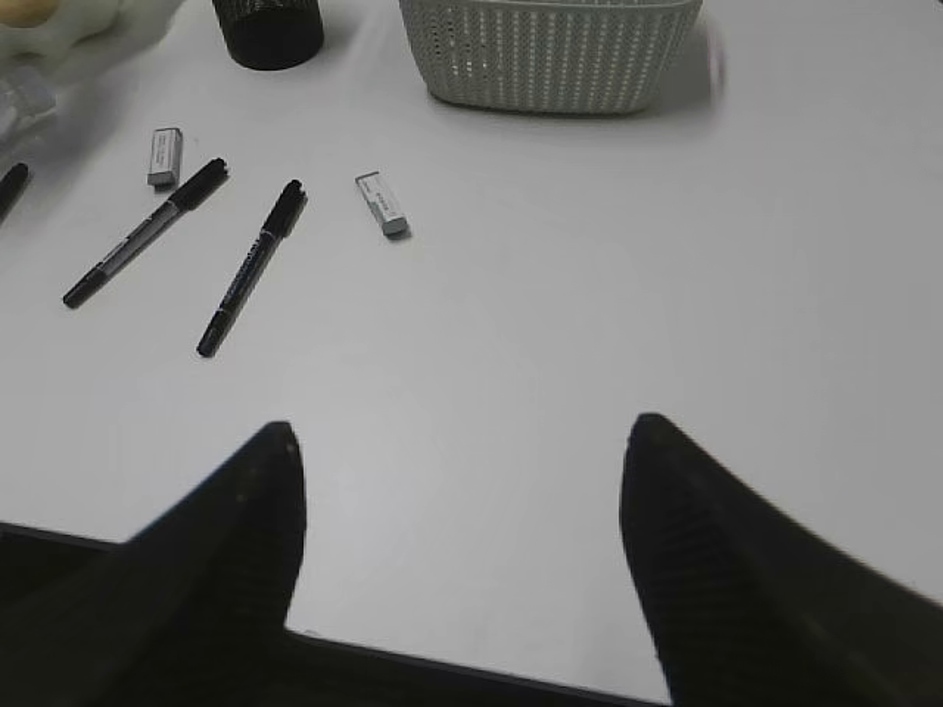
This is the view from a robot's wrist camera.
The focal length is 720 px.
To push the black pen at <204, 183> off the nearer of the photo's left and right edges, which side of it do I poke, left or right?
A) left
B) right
B
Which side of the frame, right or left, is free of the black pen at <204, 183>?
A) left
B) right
B
